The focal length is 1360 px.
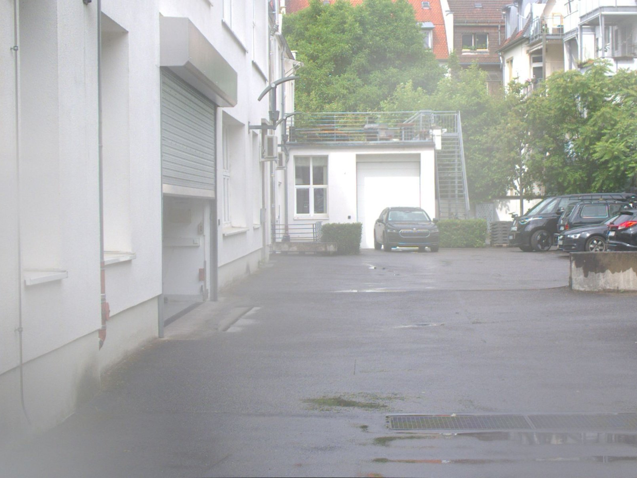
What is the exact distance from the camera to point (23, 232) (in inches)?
338

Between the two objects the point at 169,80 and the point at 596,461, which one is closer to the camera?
the point at 596,461

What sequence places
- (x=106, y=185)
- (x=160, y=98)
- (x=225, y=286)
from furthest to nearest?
1. (x=225, y=286)
2. (x=160, y=98)
3. (x=106, y=185)

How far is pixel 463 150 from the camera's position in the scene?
62.6 meters

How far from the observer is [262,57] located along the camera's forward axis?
29.4m

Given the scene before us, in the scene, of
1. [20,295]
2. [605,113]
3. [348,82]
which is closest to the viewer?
[20,295]

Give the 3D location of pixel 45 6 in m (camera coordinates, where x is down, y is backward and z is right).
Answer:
(-1.69, -9.95, -1.99)

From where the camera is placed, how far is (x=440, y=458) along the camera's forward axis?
28.7ft

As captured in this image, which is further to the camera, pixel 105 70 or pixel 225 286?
pixel 225 286

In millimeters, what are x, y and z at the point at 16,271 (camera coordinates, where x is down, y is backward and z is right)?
(206, -8551, -1894)

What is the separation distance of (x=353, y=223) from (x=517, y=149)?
9755mm

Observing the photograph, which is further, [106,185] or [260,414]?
[106,185]

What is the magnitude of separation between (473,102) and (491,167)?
120 inches

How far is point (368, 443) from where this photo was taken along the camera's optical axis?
9331 mm

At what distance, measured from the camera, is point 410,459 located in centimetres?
859

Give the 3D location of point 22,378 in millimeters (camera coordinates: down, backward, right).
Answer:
(885, -8684, -1889)

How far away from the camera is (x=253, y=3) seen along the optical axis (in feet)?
92.0

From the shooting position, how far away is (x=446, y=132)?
169 ft

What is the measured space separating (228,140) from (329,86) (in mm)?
56403

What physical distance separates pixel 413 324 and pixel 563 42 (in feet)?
209

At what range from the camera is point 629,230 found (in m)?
35.4

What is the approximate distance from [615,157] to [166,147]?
1632 inches

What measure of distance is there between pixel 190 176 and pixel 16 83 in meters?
9.46
